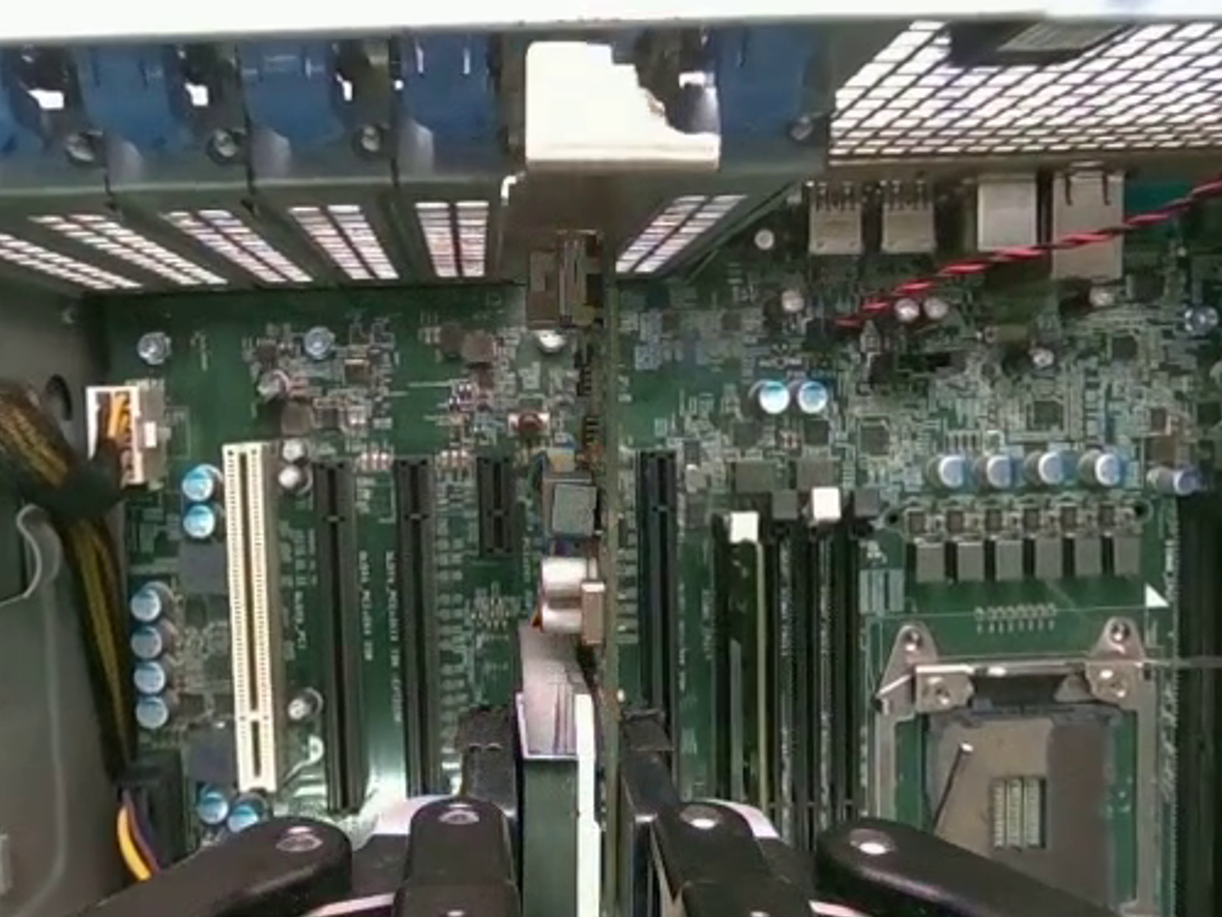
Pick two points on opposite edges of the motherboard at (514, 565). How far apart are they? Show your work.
Real size ≈ 28.1 cm
Edge pixels: (130, 570), (1213, 558)
Size in pixels = √((1213 - 130)² + (570 - 558)²) = 1083 px
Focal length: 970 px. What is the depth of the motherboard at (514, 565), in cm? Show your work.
Depth = focal length · real size / size in pixels = 970 · 28.1 / 1083 = 25.2 cm
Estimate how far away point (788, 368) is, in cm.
24.8
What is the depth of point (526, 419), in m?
0.243
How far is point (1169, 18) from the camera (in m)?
0.100
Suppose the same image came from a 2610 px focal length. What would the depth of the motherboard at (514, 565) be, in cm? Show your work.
Depth = focal length · real size / size in pixels = 2610 · 28.1 / 1083 = 67.7 cm
